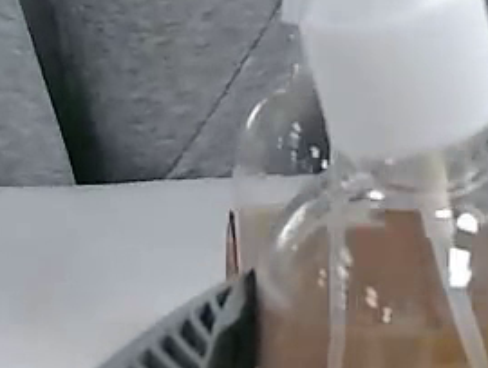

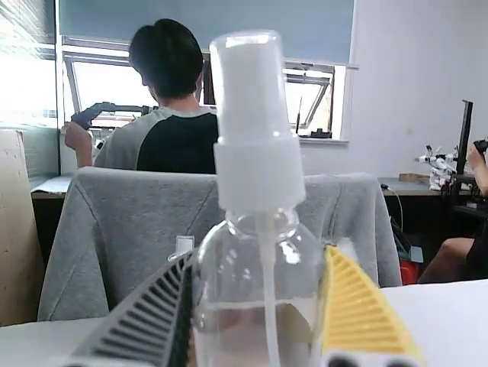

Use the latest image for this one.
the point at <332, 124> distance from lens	109.7 inches.
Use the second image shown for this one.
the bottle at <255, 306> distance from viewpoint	3.8 inches.
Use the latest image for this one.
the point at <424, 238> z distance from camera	90.0 inches.
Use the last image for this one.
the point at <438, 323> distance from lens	18.7 inches.
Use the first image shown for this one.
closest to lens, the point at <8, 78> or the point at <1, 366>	The point at <1, 366>.
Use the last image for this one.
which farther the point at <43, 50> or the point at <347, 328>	The point at <43, 50>.
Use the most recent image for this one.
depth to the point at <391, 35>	107.5 inches.
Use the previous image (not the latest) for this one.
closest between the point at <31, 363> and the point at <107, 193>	The point at <31, 363>.
